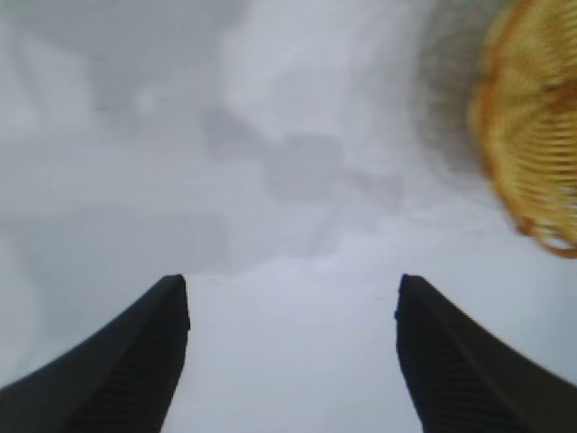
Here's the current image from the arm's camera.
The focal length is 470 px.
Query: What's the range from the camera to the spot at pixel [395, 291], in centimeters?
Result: 22.5 cm
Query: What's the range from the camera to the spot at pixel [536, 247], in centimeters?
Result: 22.5 cm
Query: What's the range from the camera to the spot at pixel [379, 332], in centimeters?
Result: 23.3 cm
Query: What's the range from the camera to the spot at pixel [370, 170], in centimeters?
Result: 20.2 cm
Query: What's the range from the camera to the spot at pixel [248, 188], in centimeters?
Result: 19.8 cm
